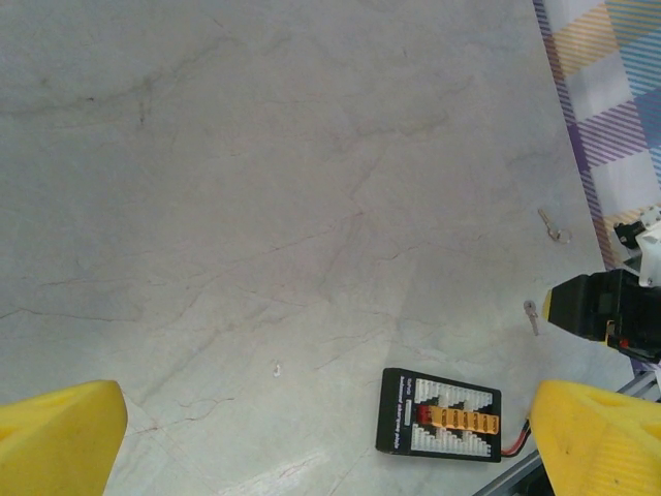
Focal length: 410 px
Q: depth from camera for the surface at x=286, y=383
1. 17.7 inches
2. 11.9 inches
A: 2.
Q: depth from camera for the surface at x=159, y=332
1. 10.3 inches
2. 5.8 inches
A: 1.
Q: depth from camera for the surface at x=561, y=353
1. 31.3 inches
2. 20.3 inches
3. 48.3 inches
4. 74.5 inches
A: 2.
